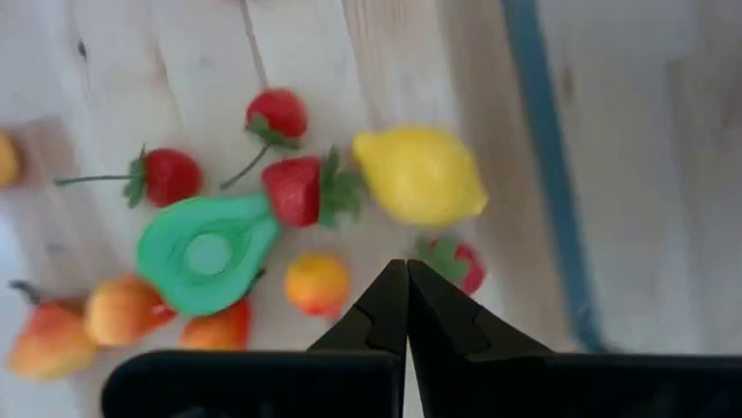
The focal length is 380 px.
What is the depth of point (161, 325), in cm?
18.5
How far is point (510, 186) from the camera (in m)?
0.19
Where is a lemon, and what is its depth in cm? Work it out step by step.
Location: (419, 164)
Edges: (371, 190), (471, 156)
Apparent size = sqrt((471 - 371)^2 + (190 - 156)^2) = 106 px
Physical size ≈ 4.5 cm
Distance from the camera = focal length * physical size / apparent size = 380 * 4.5 / 106 = 16.1 cm
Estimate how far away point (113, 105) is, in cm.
17.3
